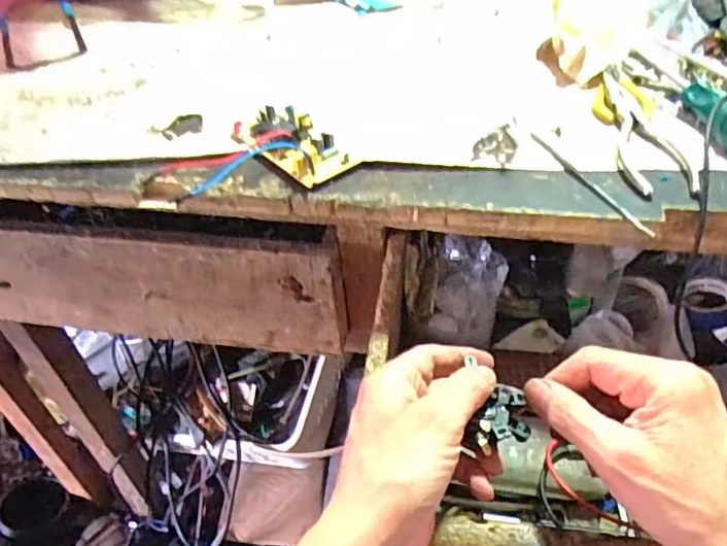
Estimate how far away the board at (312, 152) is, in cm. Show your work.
Opposite edges: (258, 112), (335, 178)
True size across the line of sight ≈ 7.5 cm
Apparent size = √((335 − 258)² + (178 − 112)²) = 101 px
Focal length ≈ 590 px
Distance from the camera = focal length × true size ÷ apparent size = 590 × 7.5 ÷ 101 = 43.8 cm
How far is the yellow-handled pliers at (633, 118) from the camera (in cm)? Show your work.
Opposite edges: (614, 66), (694, 199)
True size across the line of sight ≈ 11.4 cm
Apparent size = √((694 − 614)² + (199 − 66)²) = 155 px
Distance from the camera = focal length × true size ÷ apparent size = 590 × 11.4 ÷ 155 = 43.4 cm
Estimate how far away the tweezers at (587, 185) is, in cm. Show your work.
Opposite edges: (531, 131), (649, 237)
True size across the line of sight ≈ 10.7 cm
Apparent size = √((649 − 531)² + (237 − 131)²) = 159 px
Distance from the camera = focal length × true size ÷ apparent size = 590 × 10.7 ÷ 159 = 39.7 cm
